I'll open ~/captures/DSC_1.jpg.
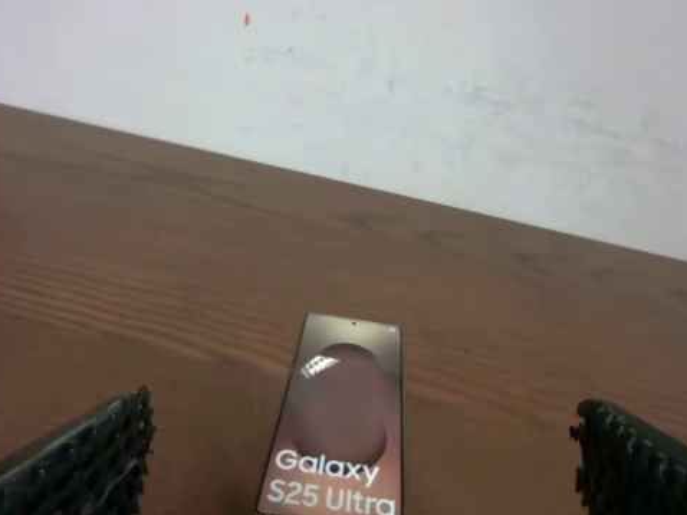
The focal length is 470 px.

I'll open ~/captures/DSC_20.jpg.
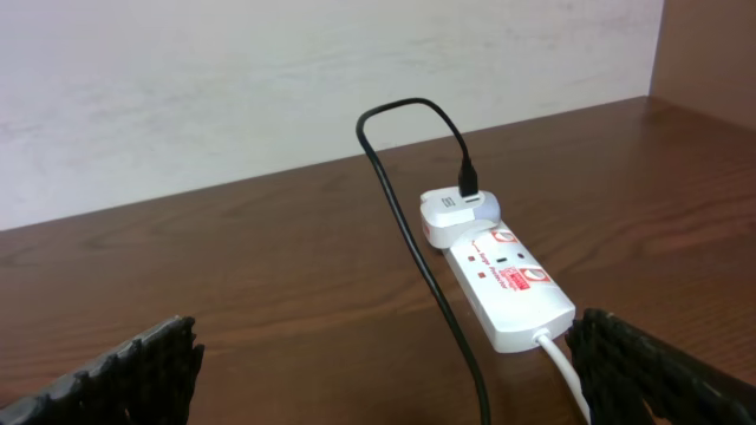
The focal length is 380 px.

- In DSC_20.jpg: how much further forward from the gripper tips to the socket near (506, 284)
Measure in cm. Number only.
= 17.3
